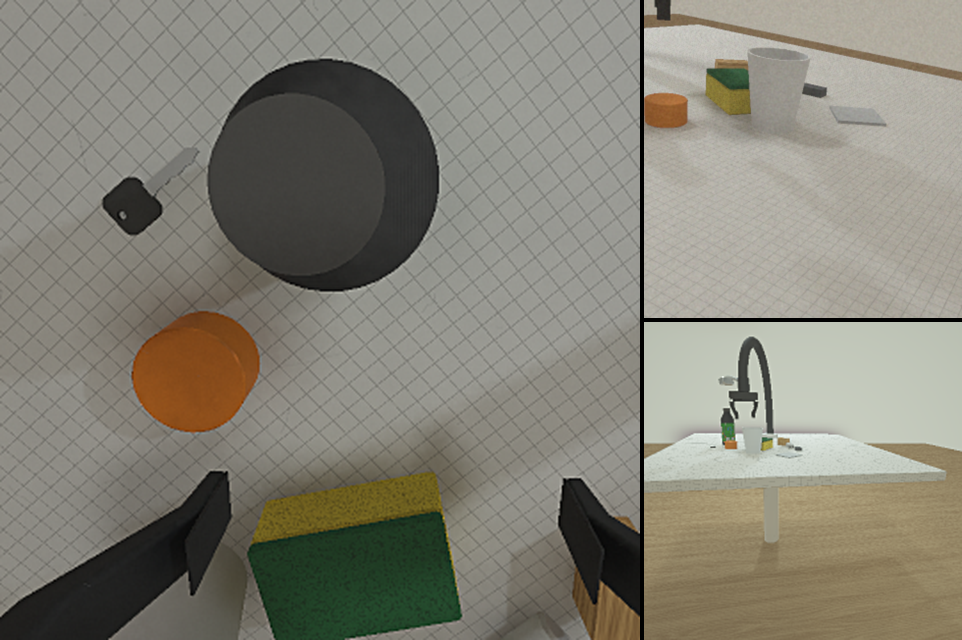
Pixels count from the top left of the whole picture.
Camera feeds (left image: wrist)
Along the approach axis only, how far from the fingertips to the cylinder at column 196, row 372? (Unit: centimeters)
About 8.4 cm.
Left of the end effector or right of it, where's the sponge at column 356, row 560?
Left.
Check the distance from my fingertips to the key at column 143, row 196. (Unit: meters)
About 0.177 m.
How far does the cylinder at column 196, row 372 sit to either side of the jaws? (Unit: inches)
Left: 3.5 in.
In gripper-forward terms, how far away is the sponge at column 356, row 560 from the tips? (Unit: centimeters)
About 7.3 cm.
